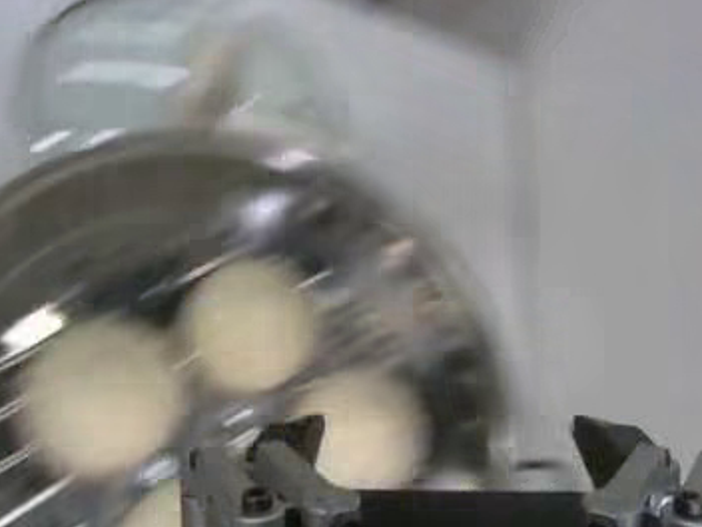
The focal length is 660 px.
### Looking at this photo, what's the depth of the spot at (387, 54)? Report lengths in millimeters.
~690 millimeters

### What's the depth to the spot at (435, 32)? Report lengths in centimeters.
~79.3 centimeters

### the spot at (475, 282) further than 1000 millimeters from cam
Nope

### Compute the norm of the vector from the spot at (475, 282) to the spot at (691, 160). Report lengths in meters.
~0.222 meters

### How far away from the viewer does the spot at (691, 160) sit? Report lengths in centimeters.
~56.5 centimeters

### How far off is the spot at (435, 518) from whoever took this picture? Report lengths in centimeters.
~15.5 centimeters

